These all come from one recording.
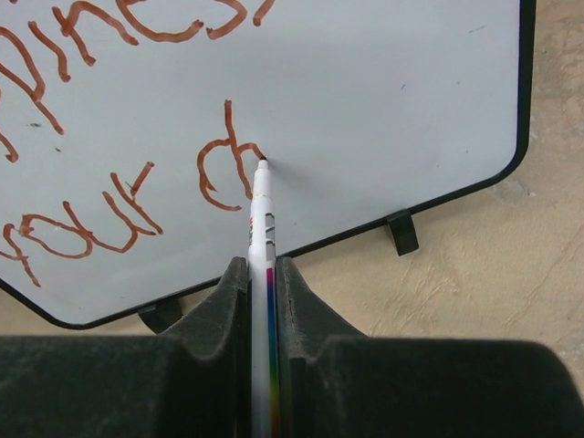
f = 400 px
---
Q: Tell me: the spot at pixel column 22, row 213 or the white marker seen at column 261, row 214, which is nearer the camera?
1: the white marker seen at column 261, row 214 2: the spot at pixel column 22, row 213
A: 1: the white marker seen at column 261, row 214
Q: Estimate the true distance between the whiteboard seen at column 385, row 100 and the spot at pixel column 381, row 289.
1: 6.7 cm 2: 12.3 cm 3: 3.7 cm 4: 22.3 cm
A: 2: 12.3 cm
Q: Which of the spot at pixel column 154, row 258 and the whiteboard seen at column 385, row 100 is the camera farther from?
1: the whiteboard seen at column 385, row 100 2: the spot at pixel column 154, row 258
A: 2: the spot at pixel column 154, row 258
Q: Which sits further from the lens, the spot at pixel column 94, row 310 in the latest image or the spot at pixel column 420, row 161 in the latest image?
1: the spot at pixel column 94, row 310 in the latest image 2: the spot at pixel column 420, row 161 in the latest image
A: 1: the spot at pixel column 94, row 310 in the latest image
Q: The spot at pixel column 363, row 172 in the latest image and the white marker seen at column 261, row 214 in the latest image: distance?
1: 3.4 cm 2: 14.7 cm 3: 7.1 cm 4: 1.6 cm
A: 3: 7.1 cm
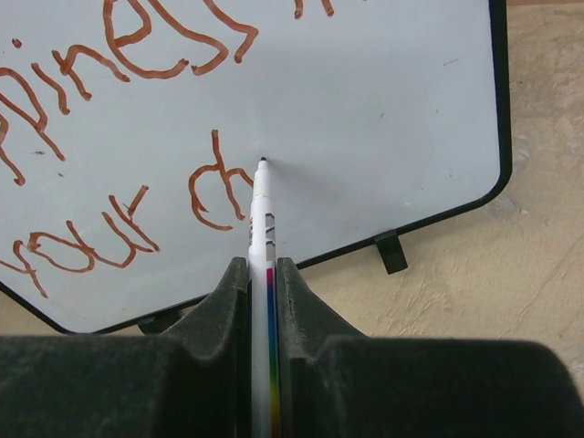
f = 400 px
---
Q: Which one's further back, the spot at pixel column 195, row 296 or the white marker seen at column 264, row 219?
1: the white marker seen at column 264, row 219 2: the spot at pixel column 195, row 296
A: 2: the spot at pixel column 195, row 296
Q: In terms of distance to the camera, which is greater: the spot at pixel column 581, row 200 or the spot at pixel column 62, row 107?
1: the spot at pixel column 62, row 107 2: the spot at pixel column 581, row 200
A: 2: the spot at pixel column 581, row 200
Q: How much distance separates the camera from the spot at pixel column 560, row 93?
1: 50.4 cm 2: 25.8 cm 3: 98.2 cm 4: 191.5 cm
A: 2: 25.8 cm
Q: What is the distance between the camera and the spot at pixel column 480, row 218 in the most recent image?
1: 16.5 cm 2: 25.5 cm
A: 2: 25.5 cm
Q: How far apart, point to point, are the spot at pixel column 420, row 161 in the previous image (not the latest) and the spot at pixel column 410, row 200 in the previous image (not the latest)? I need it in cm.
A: 2.5 cm
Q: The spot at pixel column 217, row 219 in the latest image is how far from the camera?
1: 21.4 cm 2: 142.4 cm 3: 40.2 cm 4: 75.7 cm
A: 1: 21.4 cm
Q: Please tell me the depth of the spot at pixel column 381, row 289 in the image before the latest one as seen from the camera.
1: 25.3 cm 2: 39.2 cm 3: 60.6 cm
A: 1: 25.3 cm
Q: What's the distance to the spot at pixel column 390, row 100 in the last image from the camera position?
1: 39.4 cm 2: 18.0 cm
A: 2: 18.0 cm
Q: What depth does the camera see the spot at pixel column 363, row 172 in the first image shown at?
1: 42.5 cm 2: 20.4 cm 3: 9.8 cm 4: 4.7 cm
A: 2: 20.4 cm
